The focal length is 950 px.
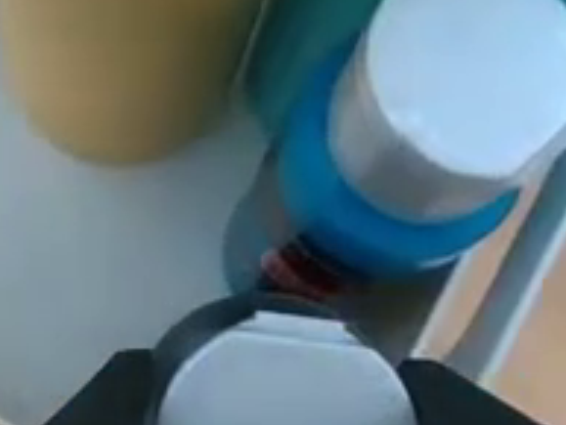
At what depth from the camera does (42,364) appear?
0.191 meters

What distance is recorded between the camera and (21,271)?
0.194 m

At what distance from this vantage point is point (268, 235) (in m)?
0.152

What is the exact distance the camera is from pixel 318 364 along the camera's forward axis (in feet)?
0.301

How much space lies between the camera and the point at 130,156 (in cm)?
20.0

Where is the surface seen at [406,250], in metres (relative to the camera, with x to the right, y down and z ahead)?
(0.016, 0.005, 0.126)

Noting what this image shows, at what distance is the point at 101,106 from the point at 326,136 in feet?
0.215

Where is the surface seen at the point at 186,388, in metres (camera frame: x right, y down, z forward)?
(-0.009, 0.017, 0.090)

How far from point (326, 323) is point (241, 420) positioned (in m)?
0.014

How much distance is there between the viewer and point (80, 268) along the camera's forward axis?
0.197 meters

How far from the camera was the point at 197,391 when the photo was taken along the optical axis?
0.295ft

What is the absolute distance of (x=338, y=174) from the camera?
12.4 cm

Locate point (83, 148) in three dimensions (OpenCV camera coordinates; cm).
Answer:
(-4.2, -1.3, 19.6)

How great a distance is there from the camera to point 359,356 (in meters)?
0.093
